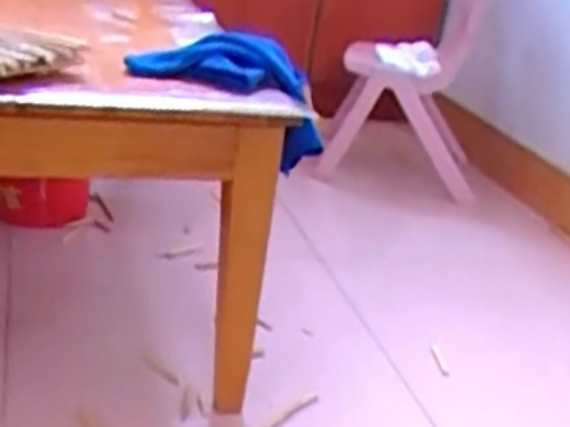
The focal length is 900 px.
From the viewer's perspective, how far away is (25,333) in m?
1.179

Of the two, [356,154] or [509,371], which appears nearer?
[509,371]

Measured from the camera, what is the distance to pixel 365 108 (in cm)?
207.3

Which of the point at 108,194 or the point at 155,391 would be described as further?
the point at 108,194

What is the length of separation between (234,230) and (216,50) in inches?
8.99

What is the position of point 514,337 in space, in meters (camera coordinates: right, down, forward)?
(0.481, 0.261, 1.938)

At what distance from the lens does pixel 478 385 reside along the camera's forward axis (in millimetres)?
1894

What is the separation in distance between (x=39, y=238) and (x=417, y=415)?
75.5 cm

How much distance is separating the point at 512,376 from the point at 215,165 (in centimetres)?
100.4

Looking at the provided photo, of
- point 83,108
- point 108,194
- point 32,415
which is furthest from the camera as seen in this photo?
point 108,194

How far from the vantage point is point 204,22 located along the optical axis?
1.546m

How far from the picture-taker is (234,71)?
3.691 ft

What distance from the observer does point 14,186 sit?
1.591m

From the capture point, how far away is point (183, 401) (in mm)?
1215

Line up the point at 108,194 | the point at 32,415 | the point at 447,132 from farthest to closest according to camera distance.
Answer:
the point at 447,132 > the point at 108,194 > the point at 32,415

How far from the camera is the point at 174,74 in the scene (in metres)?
1.120

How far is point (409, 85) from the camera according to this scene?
80.53 inches

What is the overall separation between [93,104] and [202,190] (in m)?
0.585

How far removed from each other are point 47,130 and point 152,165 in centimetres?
12.4

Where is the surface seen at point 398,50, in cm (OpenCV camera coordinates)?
(26.5, -38.2, 215.3)

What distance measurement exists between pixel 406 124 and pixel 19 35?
1255mm

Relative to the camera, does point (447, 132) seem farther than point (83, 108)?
Yes

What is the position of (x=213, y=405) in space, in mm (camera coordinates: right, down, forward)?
(-99, 268, 1248)
